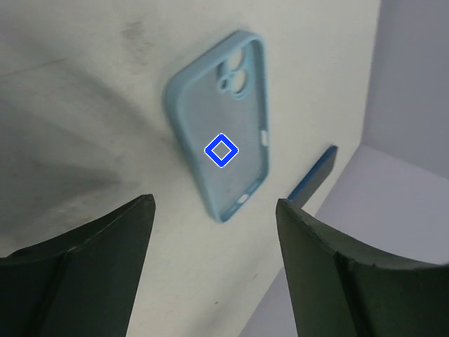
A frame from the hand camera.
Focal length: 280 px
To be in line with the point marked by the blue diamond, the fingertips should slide 0.3 cm right.
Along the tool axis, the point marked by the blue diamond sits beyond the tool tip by 6.6 cm.
